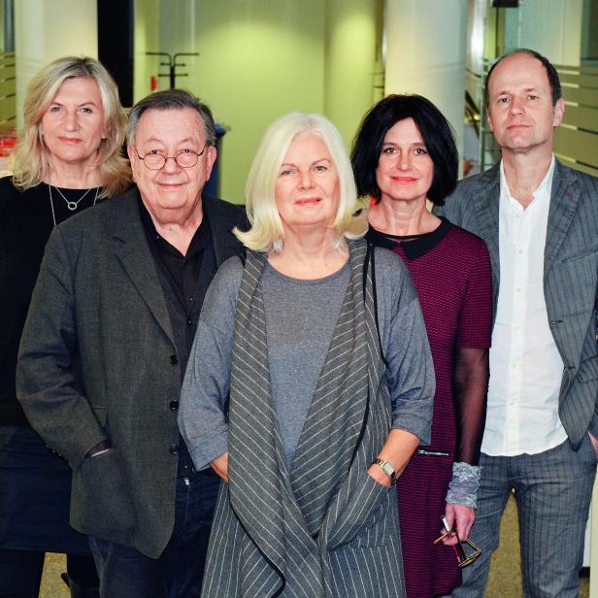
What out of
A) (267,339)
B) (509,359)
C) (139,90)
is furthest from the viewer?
(139,90)

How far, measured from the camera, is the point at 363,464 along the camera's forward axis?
233 cm

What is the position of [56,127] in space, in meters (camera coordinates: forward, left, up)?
(2.93, 0.66, 0.47)

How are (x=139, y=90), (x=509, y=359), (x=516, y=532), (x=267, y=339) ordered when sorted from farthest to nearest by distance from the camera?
1. (x=139, y=90)
2. (x=516, y=532)
3. (x=509, y=359)
4. (x=267, y=339)

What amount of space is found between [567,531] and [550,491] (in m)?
0.12

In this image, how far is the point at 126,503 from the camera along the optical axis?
254 cm

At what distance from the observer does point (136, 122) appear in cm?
264

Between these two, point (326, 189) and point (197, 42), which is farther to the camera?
point (197, 42)

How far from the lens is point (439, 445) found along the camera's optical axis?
2.62 metres

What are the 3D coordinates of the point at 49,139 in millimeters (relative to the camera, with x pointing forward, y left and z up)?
(2934, 685, 438)

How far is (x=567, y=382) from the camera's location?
2775mm

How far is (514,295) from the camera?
2809 millimetres

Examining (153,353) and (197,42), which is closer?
(153,353)

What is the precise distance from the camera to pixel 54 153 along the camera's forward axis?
296 centimetres

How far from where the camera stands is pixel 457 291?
2.60m

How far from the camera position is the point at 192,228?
2.70 meters

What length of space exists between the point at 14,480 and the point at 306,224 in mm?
1114

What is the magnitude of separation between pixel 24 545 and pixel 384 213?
1311mm

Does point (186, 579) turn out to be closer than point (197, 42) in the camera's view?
Yes

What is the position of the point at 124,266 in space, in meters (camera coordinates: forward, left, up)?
(2.57, 0.42, 0.08)

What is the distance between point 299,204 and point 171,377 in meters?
0.51

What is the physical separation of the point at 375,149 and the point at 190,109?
0.48 metres

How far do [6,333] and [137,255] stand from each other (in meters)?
0.51
